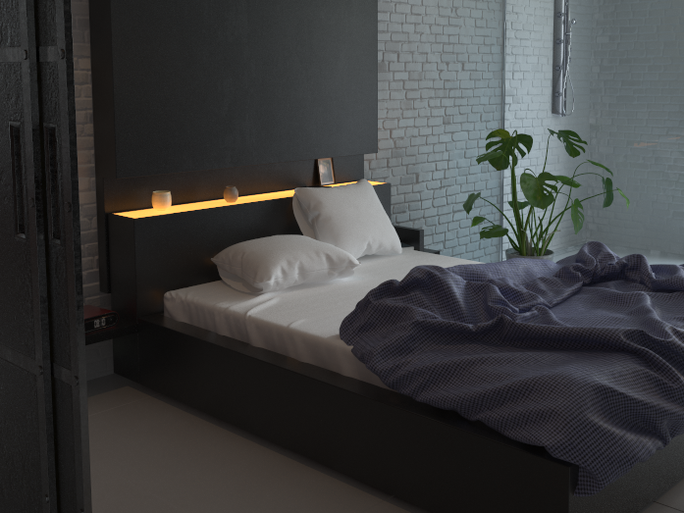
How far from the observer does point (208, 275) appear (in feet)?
13.5

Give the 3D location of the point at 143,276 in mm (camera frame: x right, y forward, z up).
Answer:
(-865, 3867, -82)

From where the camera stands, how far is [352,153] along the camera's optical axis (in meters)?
4.83

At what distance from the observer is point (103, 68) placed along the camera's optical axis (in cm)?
377

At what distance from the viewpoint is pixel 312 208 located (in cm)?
433

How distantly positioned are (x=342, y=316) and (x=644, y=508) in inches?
51.1

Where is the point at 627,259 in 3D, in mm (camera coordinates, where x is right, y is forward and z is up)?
(1189, 3573, -13)

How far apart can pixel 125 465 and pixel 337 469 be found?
77 centimetres

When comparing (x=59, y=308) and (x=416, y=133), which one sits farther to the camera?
(x=416, y=133)

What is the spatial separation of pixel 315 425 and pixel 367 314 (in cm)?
43

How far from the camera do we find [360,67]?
188 inches

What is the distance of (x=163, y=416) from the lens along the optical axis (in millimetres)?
3666

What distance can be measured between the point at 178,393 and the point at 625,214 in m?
3.24

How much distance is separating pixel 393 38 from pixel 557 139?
1.44 metres

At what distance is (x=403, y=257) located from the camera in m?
4.54

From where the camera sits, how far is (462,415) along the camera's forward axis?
2694mm

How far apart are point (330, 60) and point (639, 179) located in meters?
2.22

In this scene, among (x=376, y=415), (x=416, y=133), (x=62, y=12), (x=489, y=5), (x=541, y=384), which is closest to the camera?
(x=62, y=12)

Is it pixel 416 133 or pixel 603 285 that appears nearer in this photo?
pixel 603 285

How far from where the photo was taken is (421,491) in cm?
280

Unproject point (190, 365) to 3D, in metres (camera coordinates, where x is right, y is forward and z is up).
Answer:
(-0.61, 3.63, -0.44)

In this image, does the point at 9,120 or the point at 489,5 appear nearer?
the point at 9,120

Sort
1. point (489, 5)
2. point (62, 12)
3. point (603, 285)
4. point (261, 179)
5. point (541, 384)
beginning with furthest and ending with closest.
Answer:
point (489, 5), point (261, 179), point (603, 285), point (541, 384), point (62, 12)
